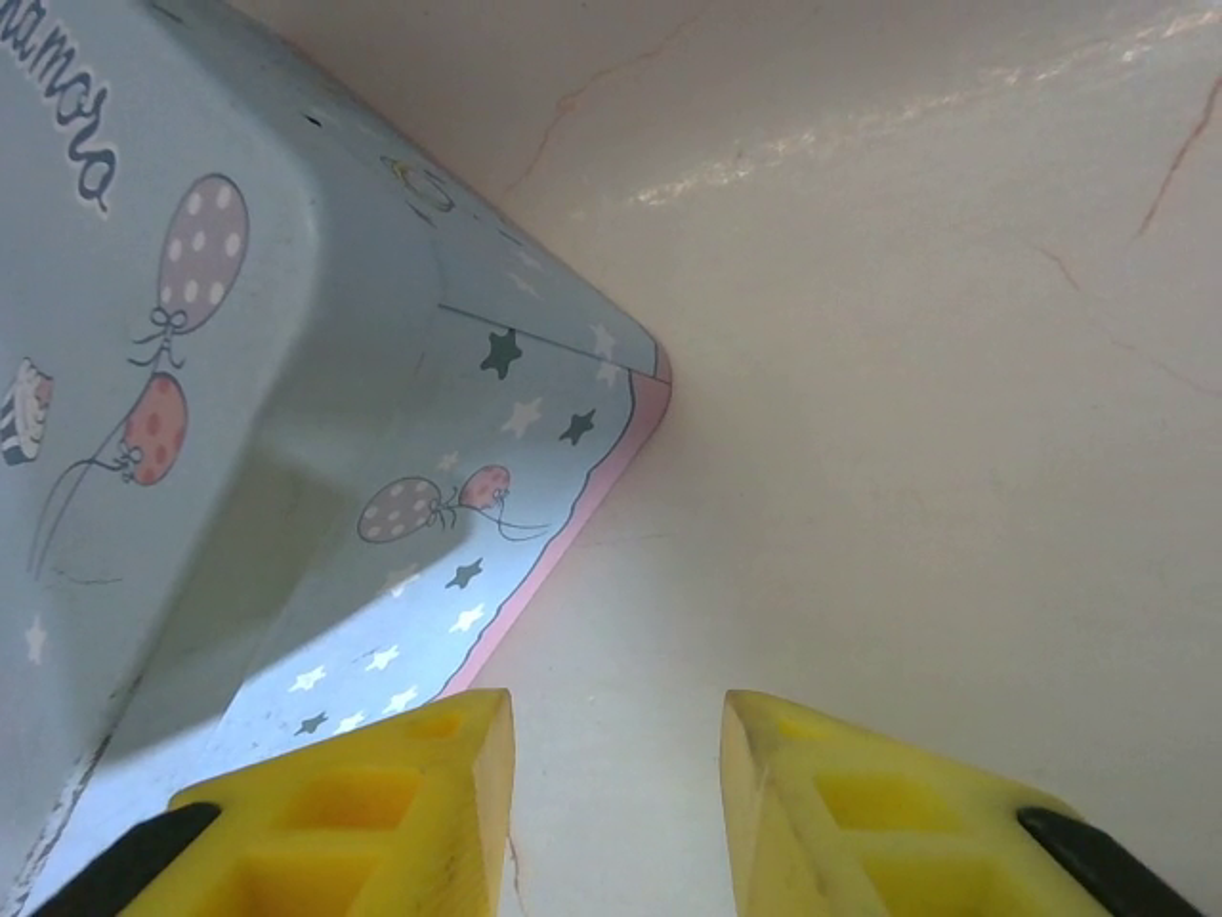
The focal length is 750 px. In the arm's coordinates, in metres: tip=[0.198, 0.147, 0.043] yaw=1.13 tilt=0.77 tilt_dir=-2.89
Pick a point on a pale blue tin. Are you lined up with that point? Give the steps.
Pale blue tin: pixel (251, 423)
Spot straight below the gripper: (727, 681)
Gap right in the image ≈ -0.017 m
Gap up in the image ≈ 0.035 m
Image right, in the arm's axes = (cos(yaw), sin(yaw)) = (cos(1.13), sin(1.13)) = (0.427, 0.904)
Image up, in the arm's axes = (-sin(yaw), cos(yaw)) = (-0.904, 0.427)
Move = gap right × image right + gap up × image up = -0.017 × (0.427, 0.904) + 0.035 × (-0.904, 0.427) = (-0.039, 0.000) m
New position = tip + move = (0.198, 0.147) + (-0.039, 0.000) = (0.159, 0.147) m
Distance to move = √((-0.039)² + 0.000²) = 0.039 m
Lined up (within 0.02 m)? 0.039 ≥ 0.02, so no
